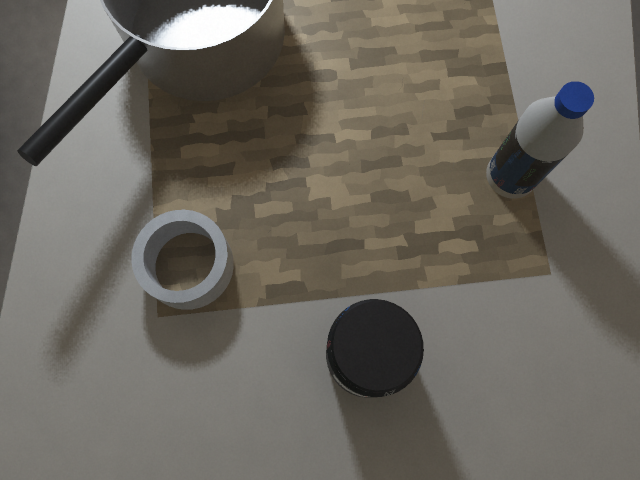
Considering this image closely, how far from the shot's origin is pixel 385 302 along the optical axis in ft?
1.797

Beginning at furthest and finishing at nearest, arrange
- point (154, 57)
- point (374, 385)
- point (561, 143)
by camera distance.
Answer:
point (154, 57) > point (561, 143) > point (374, 385)

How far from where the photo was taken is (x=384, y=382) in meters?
0.529

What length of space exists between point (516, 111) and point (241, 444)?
0.499 meters

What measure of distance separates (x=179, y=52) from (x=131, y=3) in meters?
0.174

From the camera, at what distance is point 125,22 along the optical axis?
73.0cm

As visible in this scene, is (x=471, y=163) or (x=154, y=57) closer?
(x=154, y=57)

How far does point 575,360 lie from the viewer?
0.653m

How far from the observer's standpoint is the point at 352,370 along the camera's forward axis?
0.532 meters

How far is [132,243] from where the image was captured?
27.09 inches

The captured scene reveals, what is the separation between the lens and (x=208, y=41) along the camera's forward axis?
0.751 metres

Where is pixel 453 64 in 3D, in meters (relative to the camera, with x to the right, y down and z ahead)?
(0.165, -0.217, 0.746)

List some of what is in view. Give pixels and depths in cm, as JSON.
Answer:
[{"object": "jar", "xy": [374, 349], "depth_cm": 53.7}]

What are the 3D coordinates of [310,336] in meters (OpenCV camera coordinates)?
(-0.010, 0.106, 0.660)

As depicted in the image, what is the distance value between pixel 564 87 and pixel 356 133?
0.258 m

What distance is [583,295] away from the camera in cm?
67.2

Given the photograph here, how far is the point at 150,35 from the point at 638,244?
0.634 m

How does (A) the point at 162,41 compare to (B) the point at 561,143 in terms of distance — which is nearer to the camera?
(B) the point at 561,143
